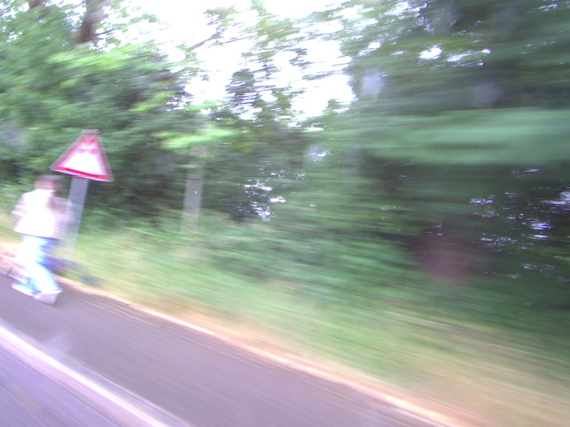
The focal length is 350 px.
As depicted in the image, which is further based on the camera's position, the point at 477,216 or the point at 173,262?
the point at 173,262

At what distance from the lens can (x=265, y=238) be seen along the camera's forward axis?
6.05 meters

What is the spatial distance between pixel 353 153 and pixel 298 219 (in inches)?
58.0

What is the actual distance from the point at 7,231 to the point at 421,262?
821 cm

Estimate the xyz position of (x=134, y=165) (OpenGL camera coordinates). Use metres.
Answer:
(-3.87, 1.17, -8.94)

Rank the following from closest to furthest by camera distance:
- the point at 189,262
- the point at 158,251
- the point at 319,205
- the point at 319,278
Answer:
the point at 319,278 < the point at 319,205 < the point at 189,262 < the point at 158,251

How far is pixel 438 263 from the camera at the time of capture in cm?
501

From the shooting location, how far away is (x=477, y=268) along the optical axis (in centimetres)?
483

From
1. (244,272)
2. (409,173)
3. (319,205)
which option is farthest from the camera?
(244,272)

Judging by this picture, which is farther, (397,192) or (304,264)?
(304,264)

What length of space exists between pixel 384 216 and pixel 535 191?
71.0 inches

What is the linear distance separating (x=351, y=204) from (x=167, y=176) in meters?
5.69

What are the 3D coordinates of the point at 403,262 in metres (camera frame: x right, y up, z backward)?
(1.77, -0.70, -5.31)

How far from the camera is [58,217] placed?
4.49 m

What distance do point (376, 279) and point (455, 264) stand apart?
114 centimetres

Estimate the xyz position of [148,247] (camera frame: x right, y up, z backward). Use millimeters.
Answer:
(-2836, -686, -7221)

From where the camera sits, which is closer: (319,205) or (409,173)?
(409,173)

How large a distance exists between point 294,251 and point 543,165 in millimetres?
3730

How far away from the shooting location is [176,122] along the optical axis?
8.55 meters

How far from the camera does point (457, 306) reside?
14.7ft

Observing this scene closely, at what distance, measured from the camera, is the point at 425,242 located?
5494mm

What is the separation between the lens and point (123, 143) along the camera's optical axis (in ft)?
25.0

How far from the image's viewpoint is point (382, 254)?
5136 millimetres
